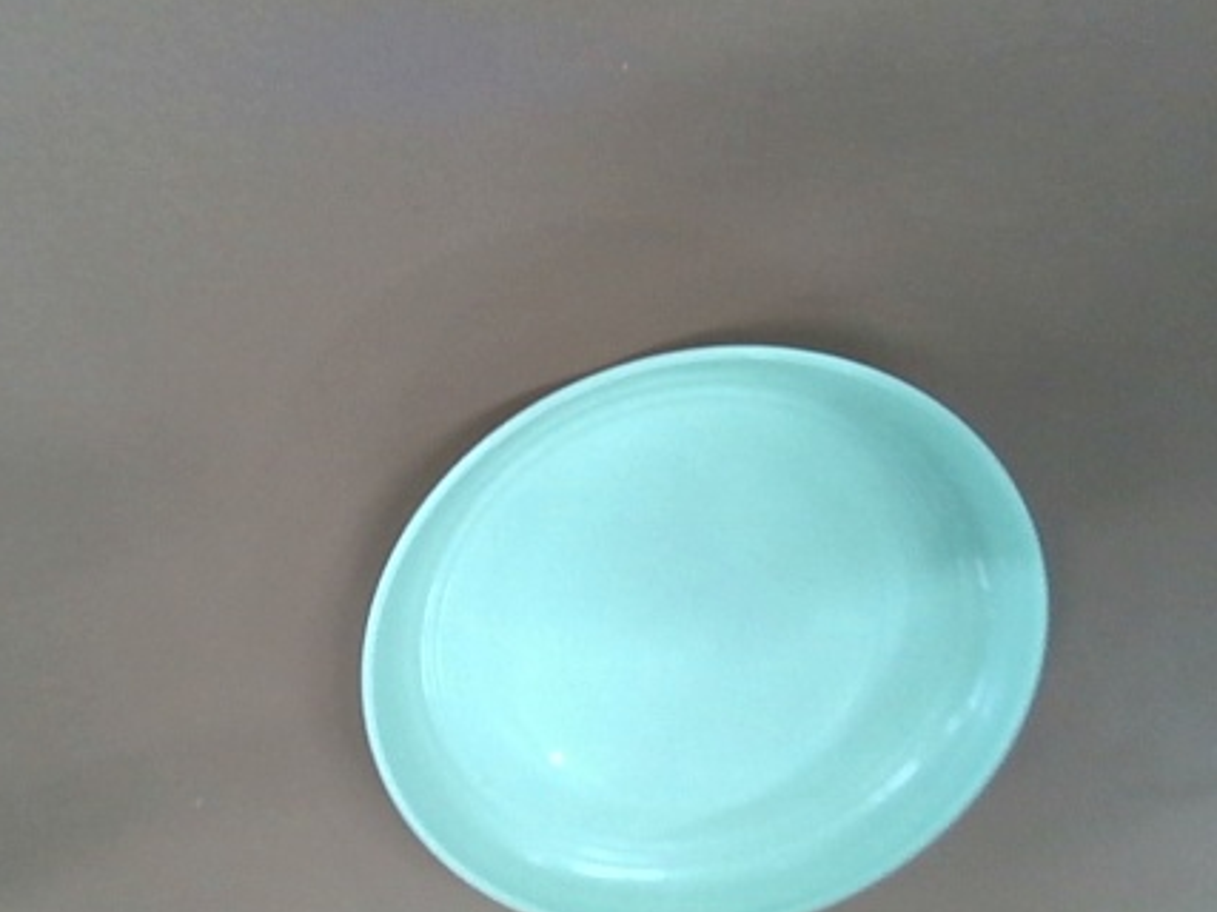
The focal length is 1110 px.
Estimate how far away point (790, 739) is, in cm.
35.6
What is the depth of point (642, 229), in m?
0.28
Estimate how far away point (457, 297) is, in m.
0.29
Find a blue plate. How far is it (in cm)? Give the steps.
Pixel: (705, 631)
Opposite edges: (366, 644), (1041, 644)
Size in the image = 1041 - 366 = 675 px
True size ≈ 19.4 cm
Depth = focal length * true size / size in the image = 1110 * 19.4 / 675 = 31.9 cm
